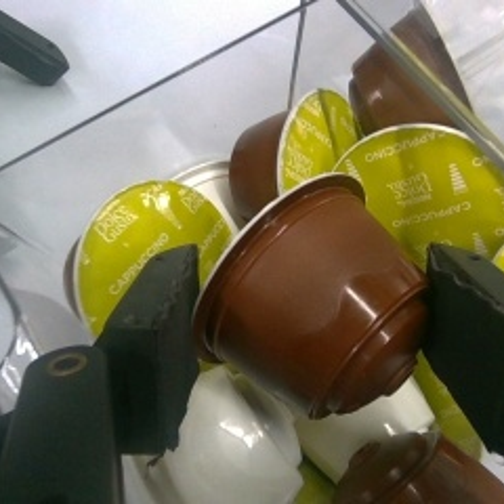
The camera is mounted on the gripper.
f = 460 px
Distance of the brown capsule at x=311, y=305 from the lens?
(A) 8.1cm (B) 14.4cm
(A)
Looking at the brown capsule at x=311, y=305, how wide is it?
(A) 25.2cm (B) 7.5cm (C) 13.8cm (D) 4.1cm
(D)
